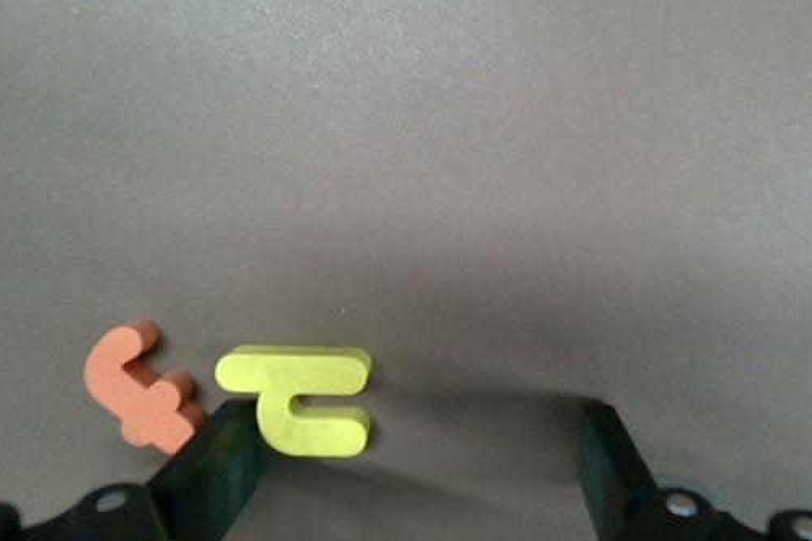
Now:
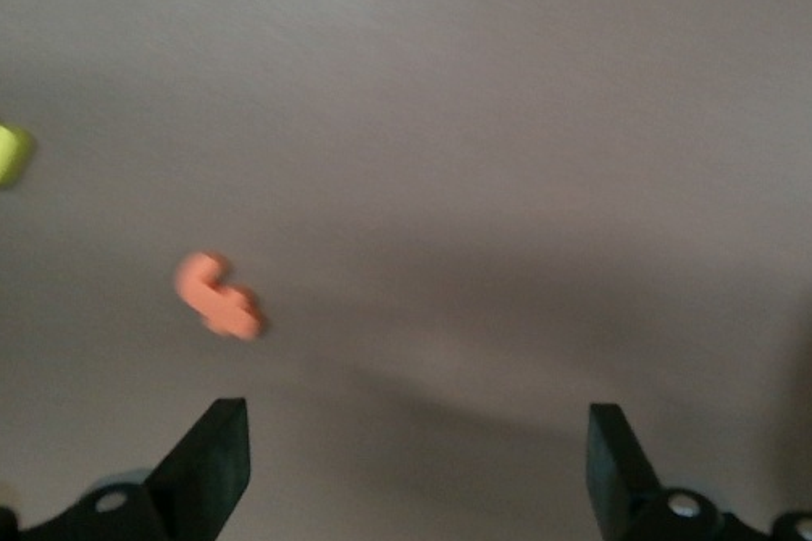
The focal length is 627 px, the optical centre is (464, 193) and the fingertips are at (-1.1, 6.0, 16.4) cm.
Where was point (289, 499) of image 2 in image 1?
out of view
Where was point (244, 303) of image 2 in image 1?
[177, 397]
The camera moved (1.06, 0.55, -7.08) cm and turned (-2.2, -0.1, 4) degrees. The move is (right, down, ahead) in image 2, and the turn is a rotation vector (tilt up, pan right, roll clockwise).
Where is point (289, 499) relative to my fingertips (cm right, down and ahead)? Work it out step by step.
Match in image 1: out of view, so can't triangulate
Depth by eye ≈ 22.8 cm
Right of the camera ≈ -6.4 cm
Down from the camera ≈ 11.3 cm
Offset = (right, down, depth) - fingertips = (-6.4, 11.3, 22.8) - (-1.1, 6.0, 16.4) = (-5.3, 5.3, 6.4) cm
If I closed now, would that point be between the fingertips? no
